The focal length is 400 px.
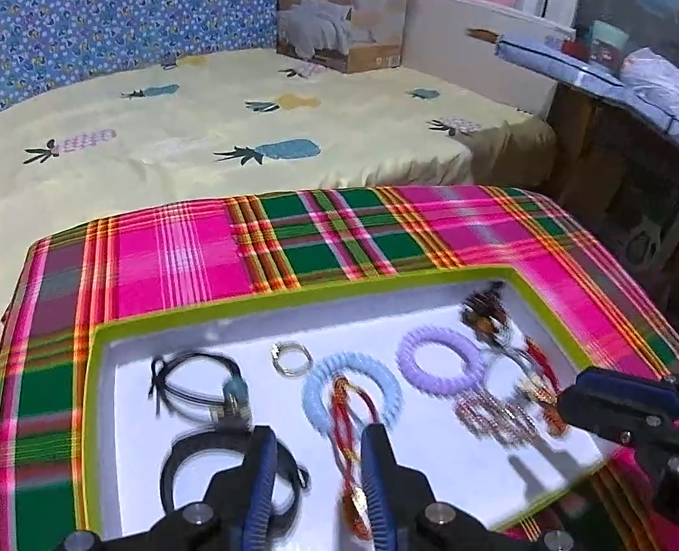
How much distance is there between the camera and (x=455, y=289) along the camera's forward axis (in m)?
0.27

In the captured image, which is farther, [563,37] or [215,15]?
[215,15]

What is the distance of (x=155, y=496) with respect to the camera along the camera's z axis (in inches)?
5.91

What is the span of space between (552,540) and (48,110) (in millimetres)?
1219

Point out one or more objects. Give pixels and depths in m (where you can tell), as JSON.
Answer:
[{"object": "black cord bracelet", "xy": [193, 375]}, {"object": "bedding box", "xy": [345, 5], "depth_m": 1.107}, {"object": "metal ring", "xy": [291, 357]}, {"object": "black bangle", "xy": [193, 466]}, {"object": "red-gold thread bracelet", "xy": [346, 448]}, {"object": "pineapple sheet", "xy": [128, 148], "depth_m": 0.627}]

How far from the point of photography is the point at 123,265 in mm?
269

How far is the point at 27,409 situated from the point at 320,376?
6.88 inches

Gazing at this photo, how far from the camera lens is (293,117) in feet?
2.60

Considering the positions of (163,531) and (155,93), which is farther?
(155,93)

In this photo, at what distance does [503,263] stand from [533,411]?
15.8 cm

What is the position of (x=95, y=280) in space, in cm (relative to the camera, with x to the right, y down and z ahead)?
(-17.7, -0.2, 25.3)

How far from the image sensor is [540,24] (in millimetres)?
982

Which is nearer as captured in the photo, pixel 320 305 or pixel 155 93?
pixel 320 305

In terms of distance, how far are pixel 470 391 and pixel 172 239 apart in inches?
9.64

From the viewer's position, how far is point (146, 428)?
0.18 m

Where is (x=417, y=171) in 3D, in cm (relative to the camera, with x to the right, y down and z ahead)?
(13.8, -18.5, 68.1)

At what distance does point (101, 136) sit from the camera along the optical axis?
67.5cm

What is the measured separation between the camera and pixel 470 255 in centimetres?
34.1
